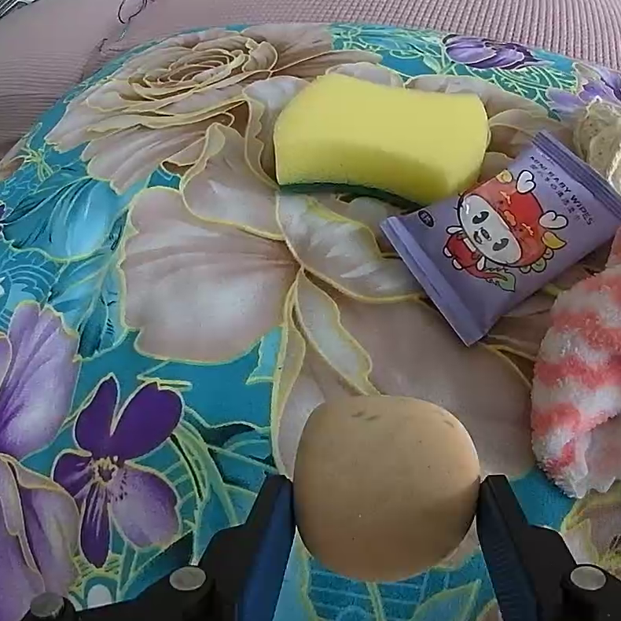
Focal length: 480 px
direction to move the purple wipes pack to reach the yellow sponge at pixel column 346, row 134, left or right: left
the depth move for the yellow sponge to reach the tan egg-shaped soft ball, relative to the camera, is closer
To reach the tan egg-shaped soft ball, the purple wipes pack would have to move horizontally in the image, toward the left.
